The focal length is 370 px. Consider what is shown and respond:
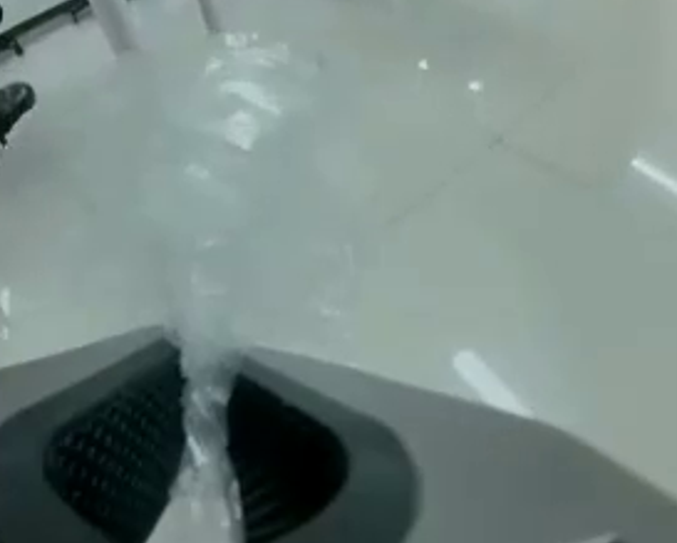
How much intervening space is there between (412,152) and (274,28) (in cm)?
87.4

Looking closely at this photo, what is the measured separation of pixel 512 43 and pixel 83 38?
2353 millimetres

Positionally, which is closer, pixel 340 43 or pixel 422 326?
pixel 422 326

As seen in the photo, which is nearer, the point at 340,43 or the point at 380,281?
the point at 380,281

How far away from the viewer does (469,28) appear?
996 mm

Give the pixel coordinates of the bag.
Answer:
(214,162)

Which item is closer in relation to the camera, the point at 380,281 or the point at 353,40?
the point at 380,281

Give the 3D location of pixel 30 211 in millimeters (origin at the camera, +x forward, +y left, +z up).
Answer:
(719, 747, 100)

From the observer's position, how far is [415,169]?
70.2 centimetres

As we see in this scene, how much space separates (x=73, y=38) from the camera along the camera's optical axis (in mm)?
1692

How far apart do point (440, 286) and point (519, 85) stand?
564mm

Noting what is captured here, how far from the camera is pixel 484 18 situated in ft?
3.359

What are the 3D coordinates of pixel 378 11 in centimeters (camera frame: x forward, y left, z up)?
(115.2, -19.9, 88.7)

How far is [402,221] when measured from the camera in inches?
25.16

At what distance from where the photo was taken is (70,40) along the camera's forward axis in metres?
1.685

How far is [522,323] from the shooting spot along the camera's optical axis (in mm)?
530

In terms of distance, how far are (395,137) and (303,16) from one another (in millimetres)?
869

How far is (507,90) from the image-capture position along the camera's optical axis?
80.5cm
